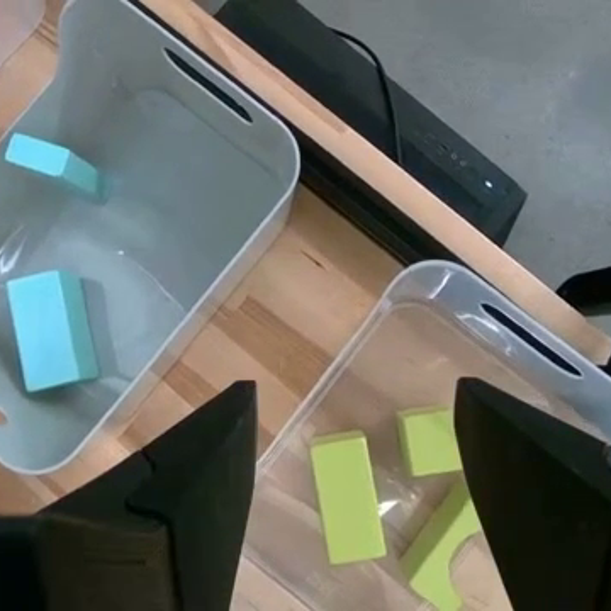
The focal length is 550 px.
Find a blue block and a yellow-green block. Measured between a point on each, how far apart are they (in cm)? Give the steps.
Blue block: pixel (46, 296), depth ≈ 29.1 cm
Yellow-green block: pixel (352, 525), depth ≈ 28.1 cm
Offset in the image plane ≈ 20.0 cm
Depth offset = 29.1 − 28.1 = 1.0 cm
Straight-line distance = √(offset in the image plane² + depth offset²) = √(20.0² + 1.0²) = 20.0 cm
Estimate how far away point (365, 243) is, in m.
0.327
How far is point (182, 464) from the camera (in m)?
0.070
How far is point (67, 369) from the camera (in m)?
0.288
